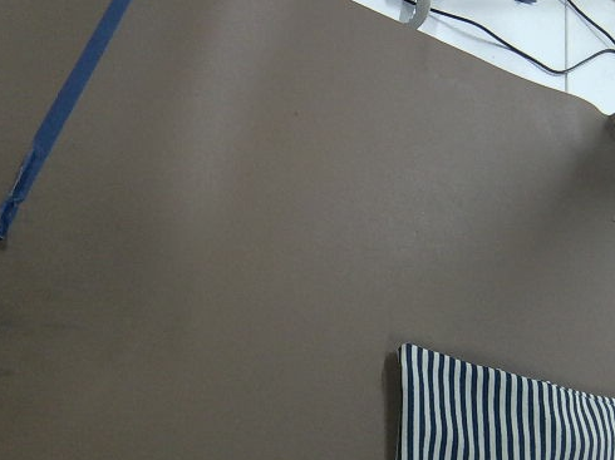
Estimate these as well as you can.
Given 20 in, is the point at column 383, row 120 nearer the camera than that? yes
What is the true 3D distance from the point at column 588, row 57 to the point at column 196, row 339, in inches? About 23.3 in apart.
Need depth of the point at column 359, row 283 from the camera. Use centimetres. I'd estimate 33.2 cm.
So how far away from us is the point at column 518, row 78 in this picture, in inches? Roughly 17.6 in.
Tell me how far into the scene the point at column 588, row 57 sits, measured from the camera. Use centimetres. 66.6 cm or so.
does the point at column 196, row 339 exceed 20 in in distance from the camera no
